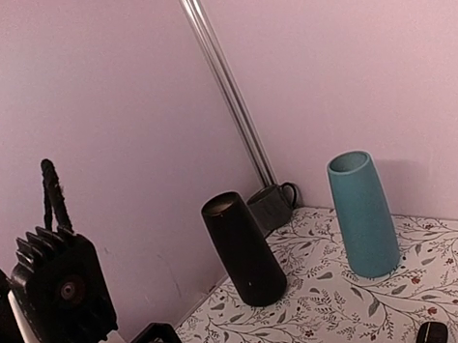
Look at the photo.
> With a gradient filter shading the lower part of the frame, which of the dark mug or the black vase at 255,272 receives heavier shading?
The black vase
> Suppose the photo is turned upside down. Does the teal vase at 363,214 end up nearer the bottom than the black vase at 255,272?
Yes
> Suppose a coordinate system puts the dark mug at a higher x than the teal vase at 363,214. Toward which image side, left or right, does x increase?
Left
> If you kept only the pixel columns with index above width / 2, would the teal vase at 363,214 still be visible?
Yes
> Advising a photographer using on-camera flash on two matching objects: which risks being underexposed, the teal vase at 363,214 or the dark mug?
The dark mug
